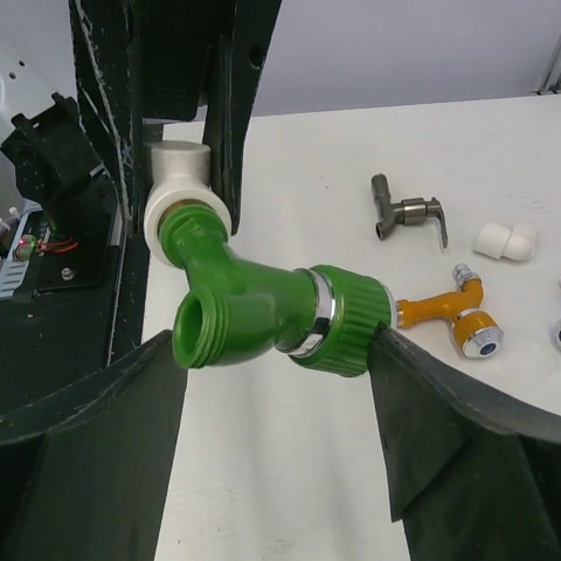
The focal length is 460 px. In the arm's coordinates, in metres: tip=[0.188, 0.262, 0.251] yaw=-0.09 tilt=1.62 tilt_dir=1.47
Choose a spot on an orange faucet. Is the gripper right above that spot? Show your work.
Orange faucet: at (457, 319)
Where the gripper would land: (277, 339)
Error right in the image ≈ 0.159 m
Error up in the image ≈ 0.171 m
Image right, in the arm's axes = (cos(yaw), sin(yaw)) = (cos(-0.09), sin(-0.09)) = (0.996, -0.090)
Image up, in the arm's axes = (-sin(yaw), cos(yaw)) = (0.090, 0.996)
Move = error right * image right + error up * image up = 0.159 * (0.996, -0.090) + 0.171 * (0.090, 0.996) = (0.174, 0.156) m
Target = tip + move = (0.188, 0.262) + (0.174, 0.156) = (0.362, 0.418) m
Distance to move = sqrt(0.174^2 + 0.156^2) = 0.234 m
Lined up (within 0.02 m)? 0.234 >= 0.02, so no
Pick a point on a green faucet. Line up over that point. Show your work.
Green faucet: at (256, 307)
Where the gripper would land: (277, 339)
Error right in the image ≈ -0.004 m
Error up in the image ≈ -0.011 m (as if seen from straight overhead; perspective puts the point's pixel above the landing spot)
Image right, in the arm's axes = (cos(yaw), sin(yaw)) = (cos(-0.09), sin(-0.09)) = (0.996, -0.090)
Image up, in the arm's axes = (-sin(yaw), cos(yaw)) = (0.090, 0.996)
Move = error right * image right + error up * image up = -0.004 * (0.996, -0.090) + (-0.011) * (0.090, 0.996) = (-0.005, -0.011) m
Target = tip + move = (0.188, 0.262) + (-0.005, -0.011) = (0.183, 0.251) m
Distance to move = sqrt((-0.005)^2 + (-0.011)^2) = 0.012 m
Lined up to begin with (within 0.02 m)? 0.012 < 0.02, so yes
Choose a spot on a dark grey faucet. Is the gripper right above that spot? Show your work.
Dark grey faucet: at (402, 213)
Where the gripper would land: (277, 339)
Error right in the image ≈ 0.136 m
Error up in the image ≈ 0.327 m
Image right, in the arm's axes = (cos(yaw), sin(yaw)) = (cos(-0.09), sin(-0.09)) = (0.996, -0.090)
Image up, in the arm's axes = (-sin(yaw), cos(yaw)) = (0.090, 0.996)
Move = error right * image right + error up * image up = 0.136 * (0.996, -0.090) + 0.327 * (0.090, 0.996) = (0.165, 0.313) m
Target = tip + move = (0.188, 0.262) + (0.165, 0.313) = (0.353, 0.575) m
Distance to move = sqrt(0.165^2 + 0.313^2) = 0.354 m
Lined up (within 0.02 m)? 0.354 >= 0.02, so no
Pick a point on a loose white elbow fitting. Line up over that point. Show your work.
Loose white elbow fitting: at (506, 241)
Where the gripper would land: (277, 339)
Error right in the image ≈ 0.232 m
Error up in the image ≈ 0.266 m
Image right, in the arm's axes = (cos(yaw), sin(yaw)) = (cos(-0.09), sin(-0.09)) = (0.996, -0.090)
Image up, in the arm's axes = (-sin(yaw), cos(yaw)) = (0.090, 0.996)
Move = error right * image right + error up * image up = 0.232 * (0.996, -0.090) + 0.266 * (0.090, 0.996) = (0.255, 0.244) m
Target = tip + move = (0.188, 0.262) + (0.255, 0.244) = (0.443, 0.506) m
Distance to move = sqrt(0.255^2 + 0.244^2) = 0.353 m
Lined up to begin with (within 0.02 m)? 0.353 >= 0.02, so no
